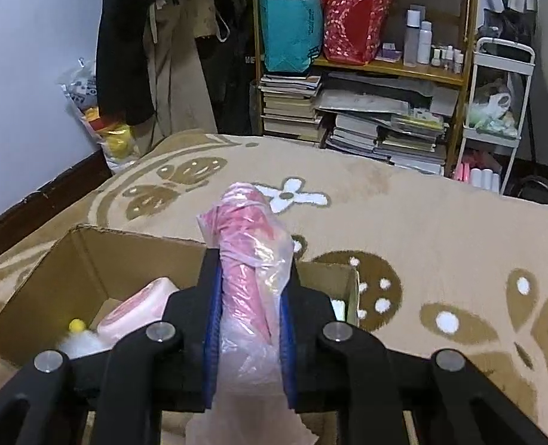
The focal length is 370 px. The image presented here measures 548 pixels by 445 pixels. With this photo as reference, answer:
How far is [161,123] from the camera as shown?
1.194 meters

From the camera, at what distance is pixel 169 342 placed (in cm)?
7.6

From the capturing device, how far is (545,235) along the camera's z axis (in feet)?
1.431

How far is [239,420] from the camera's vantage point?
95mm

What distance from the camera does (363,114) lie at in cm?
116.0

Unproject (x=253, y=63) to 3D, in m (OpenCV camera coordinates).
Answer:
(-0.069, -0.554, 1.200)

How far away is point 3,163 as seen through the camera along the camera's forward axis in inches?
38.28

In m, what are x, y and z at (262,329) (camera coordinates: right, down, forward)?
(-0.003, 0.031, 0.102)

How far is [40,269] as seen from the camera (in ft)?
0.842

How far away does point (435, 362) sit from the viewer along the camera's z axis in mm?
71

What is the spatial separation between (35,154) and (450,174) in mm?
1432

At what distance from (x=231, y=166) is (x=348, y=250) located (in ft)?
0.821

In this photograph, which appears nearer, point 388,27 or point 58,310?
point 58,310

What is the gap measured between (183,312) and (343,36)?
1114 millimetres

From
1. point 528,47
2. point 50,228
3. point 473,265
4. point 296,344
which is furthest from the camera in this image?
point 528,47

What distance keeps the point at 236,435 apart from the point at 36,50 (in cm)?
128.6

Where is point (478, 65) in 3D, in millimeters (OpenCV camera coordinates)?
(627, -443, 911)

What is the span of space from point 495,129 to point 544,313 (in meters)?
0.802

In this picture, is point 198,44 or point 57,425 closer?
point 57,425

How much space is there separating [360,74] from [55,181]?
114.7 centimetres

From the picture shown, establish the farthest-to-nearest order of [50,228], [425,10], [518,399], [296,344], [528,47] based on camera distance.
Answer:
[425,10]
[528,47]
[50,228]
[518,399]
[296,344]

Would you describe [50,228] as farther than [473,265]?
Yes

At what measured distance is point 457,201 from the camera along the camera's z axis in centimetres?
50.4
